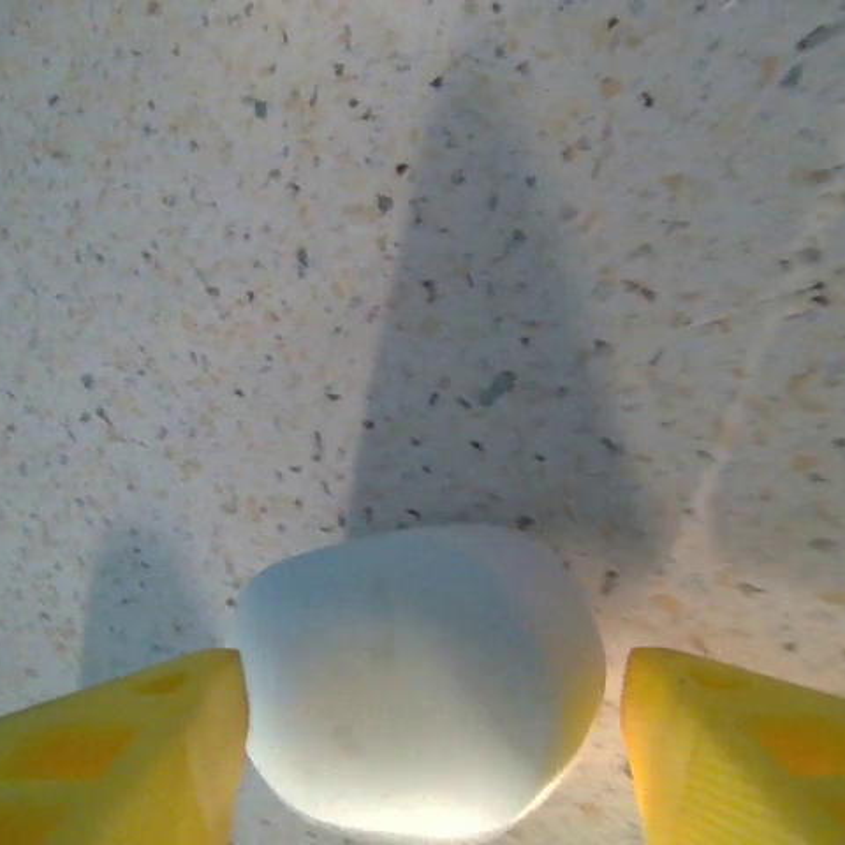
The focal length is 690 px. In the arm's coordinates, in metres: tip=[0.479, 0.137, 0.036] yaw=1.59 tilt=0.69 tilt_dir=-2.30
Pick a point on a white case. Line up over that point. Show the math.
White case: pixel (421, 680)
Where the gripper would land: (435, 685)
Offset right in the image ~ 0.005 m (measured in the arm's xy plane; from this camera angle, the point appears left of the landing spot)
Offset up in the image ~ 0.006 m
Image right, in the arm's axes = (cos(yaw), sin(yaw)) = (cos(1.59), sin(1.59)) = (-0.019, 1.000)
Image up, in the arm's axes = (-sin(yaw), cos(yaw)) = (-1.000, -0.019)
Move = offset right * image right + offset up * image up = 0.005 * (-0.019, 1.000) + 0.006 * (-1.000, -0.019) = (-0.006, 0.005) m
Target = tip + move = (0.479, 0.137) + (-0.006, 0.005) = (0.473, 0.142) m
Length of the move = sqrt((-0.006)**2 + 0.005**2) = 0.008 m
Lined up already (within 0.02 m)? 0.008 < 0.02, so yes
